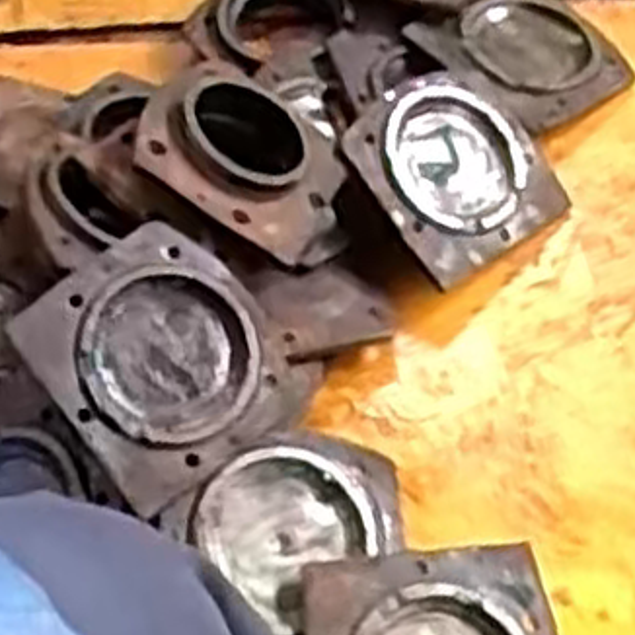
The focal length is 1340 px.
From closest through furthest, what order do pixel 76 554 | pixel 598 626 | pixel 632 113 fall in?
pixel 76 554 < pixel 598 626 < pixel 632 113

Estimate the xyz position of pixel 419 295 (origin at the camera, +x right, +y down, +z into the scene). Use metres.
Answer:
(0.081, -0.019, 1.083)

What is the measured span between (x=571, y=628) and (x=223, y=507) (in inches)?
9.46

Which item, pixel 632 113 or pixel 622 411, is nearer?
pixel 622 411

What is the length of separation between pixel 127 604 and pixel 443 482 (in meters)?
0.605

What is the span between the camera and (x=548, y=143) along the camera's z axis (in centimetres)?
118.7

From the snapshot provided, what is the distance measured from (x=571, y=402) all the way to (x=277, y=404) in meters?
0.239

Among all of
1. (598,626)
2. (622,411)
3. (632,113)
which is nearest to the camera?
(598,626)

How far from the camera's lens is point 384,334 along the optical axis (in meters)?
1.065

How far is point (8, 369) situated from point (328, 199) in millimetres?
283

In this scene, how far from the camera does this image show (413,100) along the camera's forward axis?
3.717ft

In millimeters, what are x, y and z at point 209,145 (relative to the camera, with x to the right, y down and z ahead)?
(-83, -133, 1025)

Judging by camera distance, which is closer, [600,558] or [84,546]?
[84,546]

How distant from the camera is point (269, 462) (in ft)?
3.025

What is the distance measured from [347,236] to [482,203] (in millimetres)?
118

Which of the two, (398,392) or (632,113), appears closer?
(398,392)

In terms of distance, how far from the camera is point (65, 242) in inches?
38.44

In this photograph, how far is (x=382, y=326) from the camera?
1.068m

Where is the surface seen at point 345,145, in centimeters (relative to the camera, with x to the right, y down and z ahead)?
(2.4, -14.3, 111.2)

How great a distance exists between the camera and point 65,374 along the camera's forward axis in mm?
895

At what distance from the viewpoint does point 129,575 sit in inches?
15.90

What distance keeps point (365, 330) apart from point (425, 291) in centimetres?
6.2

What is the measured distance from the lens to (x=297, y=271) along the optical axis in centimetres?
106.5
